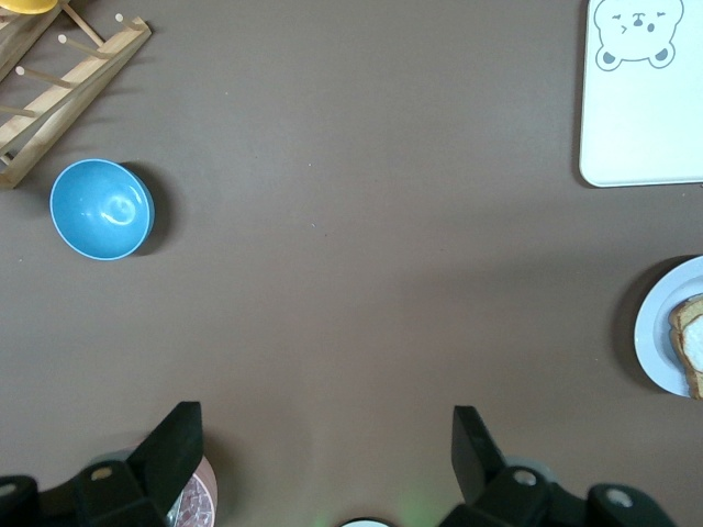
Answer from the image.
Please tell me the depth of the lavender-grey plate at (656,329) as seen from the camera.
The scene depth at the lavender-grey plate at (656,329) is 61.8 cm.
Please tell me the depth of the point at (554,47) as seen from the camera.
The scene depth at the point at (554,47) is 57.2 cm.
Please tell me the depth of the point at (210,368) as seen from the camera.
The scene depth at the point at (210,368) is 66.6 cm.
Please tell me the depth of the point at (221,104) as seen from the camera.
The scene depth at the point at (221,104) is 59.1 cm.
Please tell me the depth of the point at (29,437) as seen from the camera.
The scene depth at the point at (29,437) is 69.1 cm.
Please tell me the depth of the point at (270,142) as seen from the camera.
The scene depth at the point at (270,142) is 60.0 cm.
